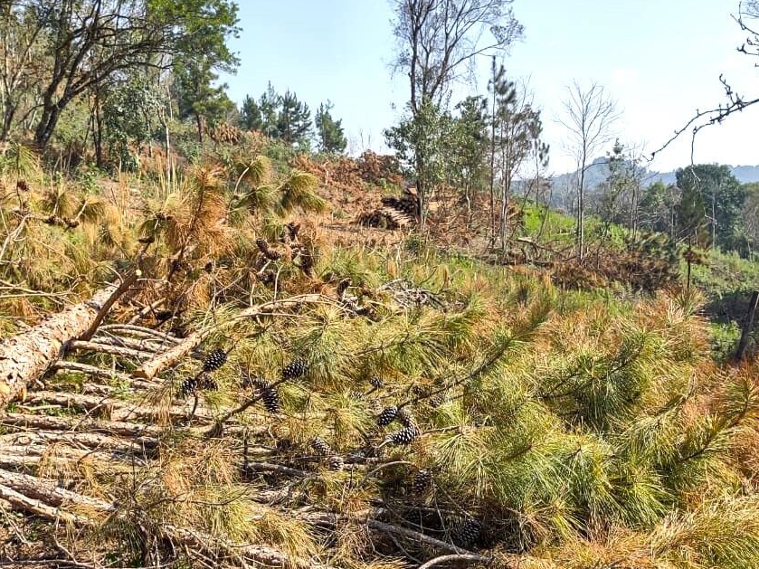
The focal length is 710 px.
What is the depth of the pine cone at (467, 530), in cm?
273.4
